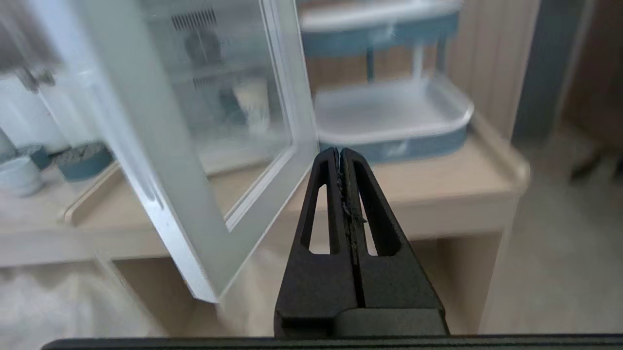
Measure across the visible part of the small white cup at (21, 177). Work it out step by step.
Real span ~ 9.6 cm
Edge pixels: (21, 157), (21, 196)
Apparent span = 196 - 157 = 39 px
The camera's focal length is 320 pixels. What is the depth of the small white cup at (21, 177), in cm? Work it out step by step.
Distance from the camera = focal length * real span / apparent span = 320 * 9.6 / 39 = 78.8 cm
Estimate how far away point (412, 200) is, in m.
0.53
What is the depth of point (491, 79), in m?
1.08
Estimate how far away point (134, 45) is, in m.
0.26
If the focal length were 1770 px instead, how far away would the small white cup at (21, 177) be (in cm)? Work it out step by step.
Distance from the camera = focal length * real span / apparent span = 1770 * 9.6 / 39 = 435.7 cm
